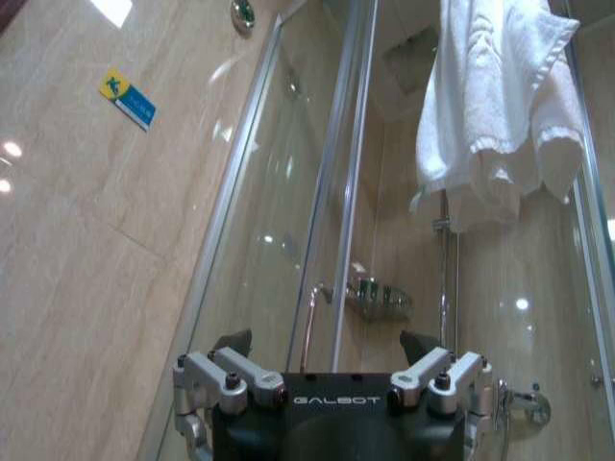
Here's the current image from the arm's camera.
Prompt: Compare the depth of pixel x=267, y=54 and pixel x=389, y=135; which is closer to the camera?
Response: pixel x=267, y=54

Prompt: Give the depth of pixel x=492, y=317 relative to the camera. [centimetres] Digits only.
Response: 111.7

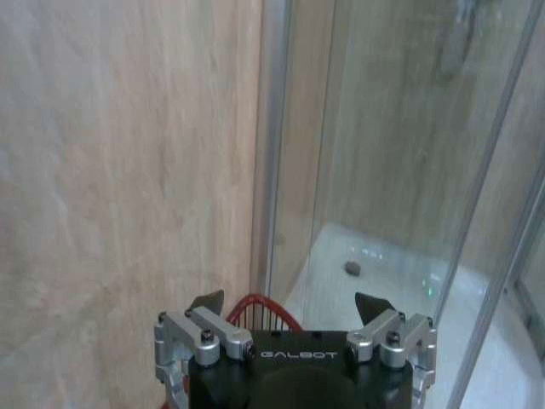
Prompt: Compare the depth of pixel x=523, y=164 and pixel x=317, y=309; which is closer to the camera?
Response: pixel x=523, y=164

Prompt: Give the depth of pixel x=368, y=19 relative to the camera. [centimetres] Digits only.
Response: 43.5

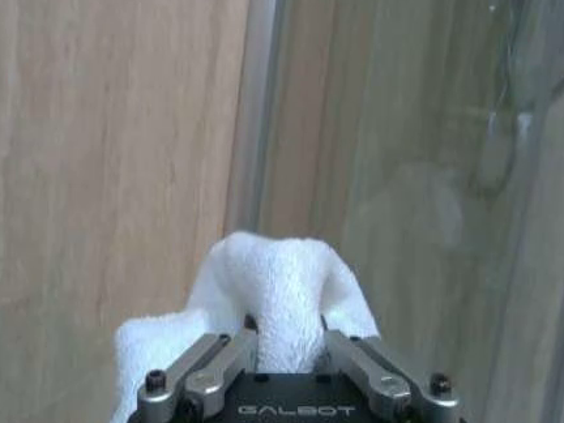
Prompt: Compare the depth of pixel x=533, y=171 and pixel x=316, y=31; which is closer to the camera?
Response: pixel x=533, y=171

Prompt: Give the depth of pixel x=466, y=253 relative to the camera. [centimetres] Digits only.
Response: 54.2

